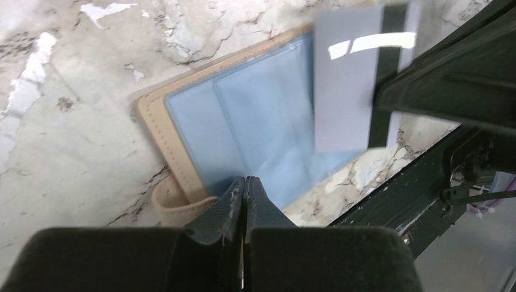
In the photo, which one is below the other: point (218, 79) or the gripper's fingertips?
The gripper's fingertips.
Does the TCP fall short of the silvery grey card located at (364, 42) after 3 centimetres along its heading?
Yes.
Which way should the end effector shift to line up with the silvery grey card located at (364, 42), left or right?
Right.
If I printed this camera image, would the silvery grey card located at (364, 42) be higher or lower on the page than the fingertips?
Higher.
